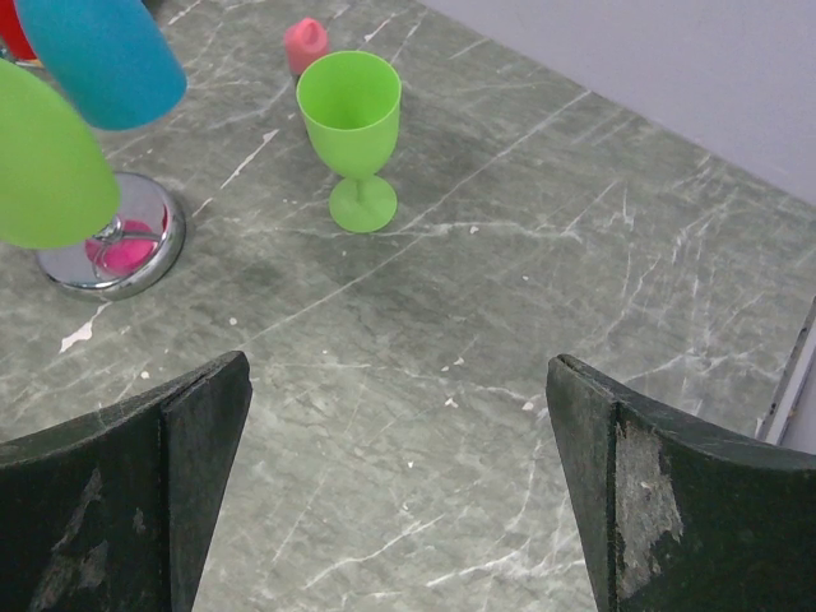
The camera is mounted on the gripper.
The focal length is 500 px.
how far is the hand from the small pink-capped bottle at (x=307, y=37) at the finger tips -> Roughly 0.43 m.
